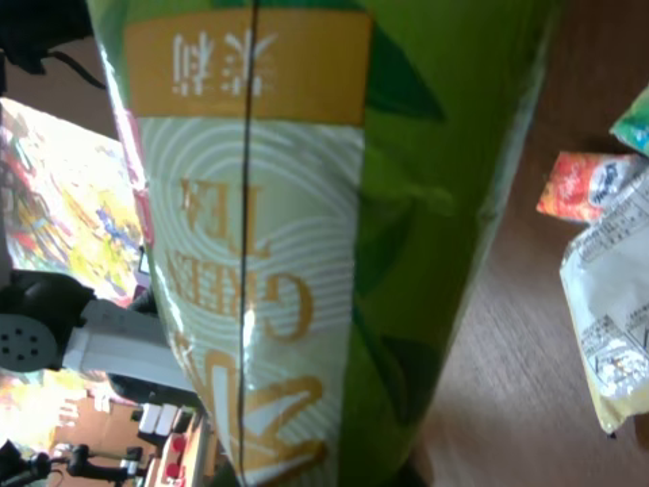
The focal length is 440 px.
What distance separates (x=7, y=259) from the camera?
0.42 m

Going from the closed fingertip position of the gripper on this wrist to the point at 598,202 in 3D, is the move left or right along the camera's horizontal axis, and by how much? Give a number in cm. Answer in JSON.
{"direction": "right", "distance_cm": 19.8}

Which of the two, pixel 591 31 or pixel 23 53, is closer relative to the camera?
pixel 23 53

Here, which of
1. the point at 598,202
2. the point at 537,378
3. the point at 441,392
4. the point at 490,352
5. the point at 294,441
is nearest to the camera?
the point at 294,441

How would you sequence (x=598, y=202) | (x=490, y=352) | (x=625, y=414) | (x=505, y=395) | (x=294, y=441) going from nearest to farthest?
(x=294, y=441), (x=625, y=414), (x=598, y=202), (x=505, y=395), (x=490, y=352)

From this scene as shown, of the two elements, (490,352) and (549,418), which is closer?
(549,418)

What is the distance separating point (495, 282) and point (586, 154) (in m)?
0.14

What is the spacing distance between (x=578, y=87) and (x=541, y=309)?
212mm

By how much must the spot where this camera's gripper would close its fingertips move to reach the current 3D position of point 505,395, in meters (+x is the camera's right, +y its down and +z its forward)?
(0.156, 0.096, 0.282)

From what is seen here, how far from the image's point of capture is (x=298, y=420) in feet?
0.24

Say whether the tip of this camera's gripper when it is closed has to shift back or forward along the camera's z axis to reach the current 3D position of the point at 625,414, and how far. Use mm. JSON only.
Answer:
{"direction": "forward", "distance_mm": 162}

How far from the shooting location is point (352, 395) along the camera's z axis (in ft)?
0.25

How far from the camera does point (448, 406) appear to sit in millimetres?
439

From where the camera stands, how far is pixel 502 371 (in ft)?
1.27

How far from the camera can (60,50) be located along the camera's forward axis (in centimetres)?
37.5

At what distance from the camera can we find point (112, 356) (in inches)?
17.65

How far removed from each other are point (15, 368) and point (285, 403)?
45.7 cm

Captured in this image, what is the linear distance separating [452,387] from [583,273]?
0.22m

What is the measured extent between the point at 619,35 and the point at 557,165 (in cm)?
13.5

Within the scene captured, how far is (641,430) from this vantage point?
10.55 inches

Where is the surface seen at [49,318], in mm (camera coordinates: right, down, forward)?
(-261, 71, 409)

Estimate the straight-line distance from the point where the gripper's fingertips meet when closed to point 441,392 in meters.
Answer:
0.40

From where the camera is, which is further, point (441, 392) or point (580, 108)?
point (441, 392)

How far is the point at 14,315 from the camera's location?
39.7 centimetres

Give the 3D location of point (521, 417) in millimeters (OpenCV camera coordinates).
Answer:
(158, 140, 353)

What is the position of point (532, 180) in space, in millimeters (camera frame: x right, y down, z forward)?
(202, -61, 428)

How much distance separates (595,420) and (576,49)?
341mm
